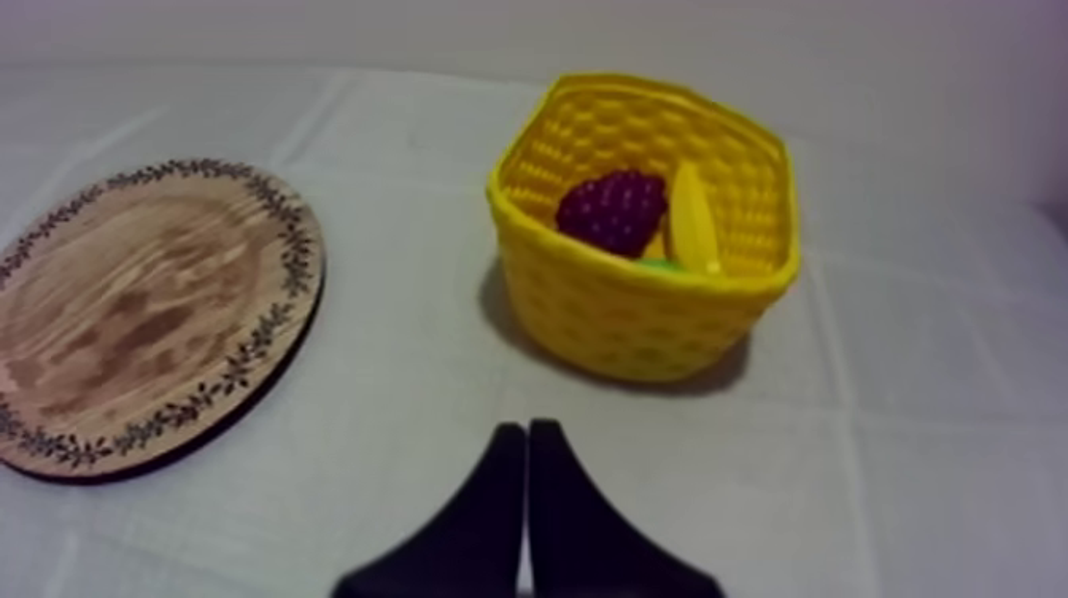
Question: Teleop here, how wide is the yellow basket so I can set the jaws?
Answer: 17.5 centimeters.

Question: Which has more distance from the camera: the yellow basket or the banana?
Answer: The banana.

